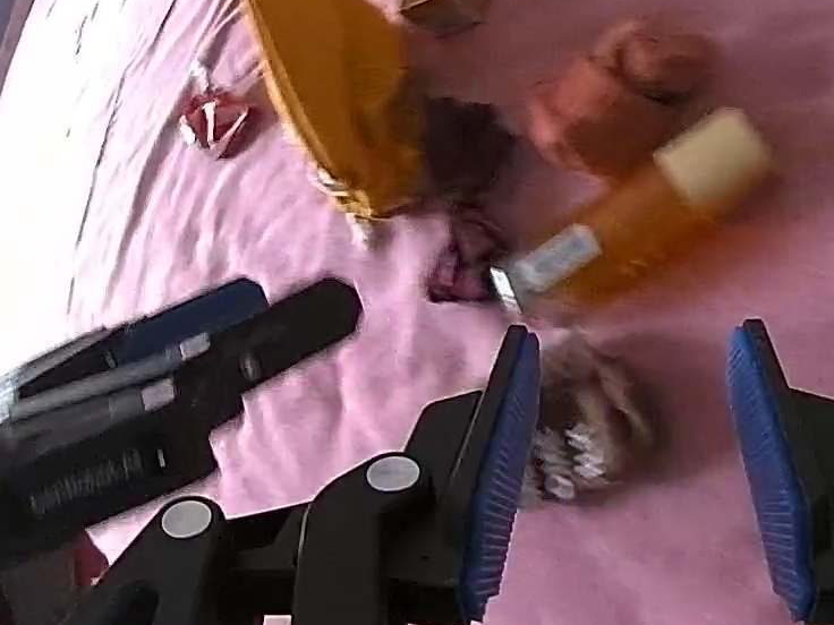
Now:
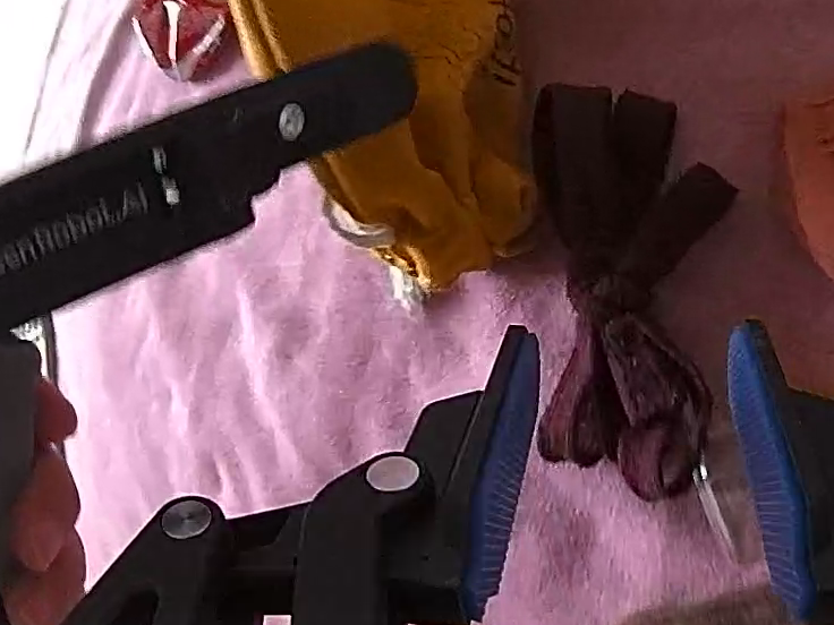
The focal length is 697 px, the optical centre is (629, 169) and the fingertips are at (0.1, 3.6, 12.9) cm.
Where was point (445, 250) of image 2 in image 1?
[378, 192]
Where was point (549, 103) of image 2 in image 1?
[428, 115]
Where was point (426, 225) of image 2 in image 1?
[366, 178]
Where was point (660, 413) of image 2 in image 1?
[483, 254]
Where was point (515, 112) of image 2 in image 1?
[416, 128]
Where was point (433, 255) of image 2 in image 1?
[372, 196]
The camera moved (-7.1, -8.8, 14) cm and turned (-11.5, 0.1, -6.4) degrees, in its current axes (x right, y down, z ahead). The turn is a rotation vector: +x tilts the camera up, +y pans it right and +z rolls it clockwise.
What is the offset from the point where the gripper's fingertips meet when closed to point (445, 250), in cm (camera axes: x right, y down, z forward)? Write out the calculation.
In image 1: (378, 192)
Lens distortion: small
Corrected for the turn = (378, 192) rotated by (11.5, -0.1, 6.4) degrees = (379, 22)
Shift in y = 22 - 250 = -228 px
Pixels from centre = 22 - 169 = -147 px
Depth = (focal length * move down - pixels from centre * move ahead) / shift = (697 * (-8.8) - (-147) * 14) / (-228) = (-6133.6 - (-2058)) / (-228) = -4075.6 / (-228) = 17.9 cm
Right of the camera = (x - centre x) * depth / focal length = (445 - 629) * 17.9 / 697 = -4.7 cm
Down from the camera = (y - centre y) * depth / focal length = (250 - 169) * 17.9 / 697 = 2.1 cm
From the fingertips = (right, down, depth) - fingertips = (-4.7, 2.1, 17.9) - (0.1, 3.6, 12.9) = (-4.8, -1.5, 5.0) cm
Would the fingertips close on that exact spot? no
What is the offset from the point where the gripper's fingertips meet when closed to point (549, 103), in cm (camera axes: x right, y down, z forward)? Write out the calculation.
In image 1: (428, 115)
Lens distortion: small
Corrected for the turn = (428, 115) rotated by (11.5, -0.1, 6.4) degrees = (434, -53)
Shift in y = -53 - 103 = -156 px
Pixels from centre = -53 - 169 = -222 px
Depth = (focal length * move down - pixels from centre * move ahead) / shift = (697 * (-8.8) - (-222) * 14) / (-156) = (-6133.6 - (-3108)) / (-156) = -3025.6 / (-156) = 19.4 cm
Right of the camera = (x - centre x) * depth / focal length = (549 - 629) * 19.4 / 697 = -2.2 cm
Down from the camera = (y - centre y) * depth / focal length = (103 - 169) * 19.4 / 697 = -1.8 cm
From the fingertips = (right, down, depth) - fingertips = (-2.2, -1.8, 19.4) - (0.1, 3.6, 12.9) = (-2.3, -5.4, 6.5) cm
Would the fingertips close on that exact spot? no
